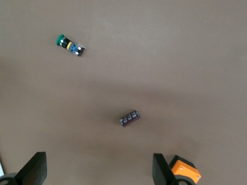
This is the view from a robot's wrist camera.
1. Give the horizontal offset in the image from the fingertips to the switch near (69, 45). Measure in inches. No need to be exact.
Something like 5 in left.
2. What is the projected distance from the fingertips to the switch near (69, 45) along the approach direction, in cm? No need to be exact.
Approx. 39 cm.
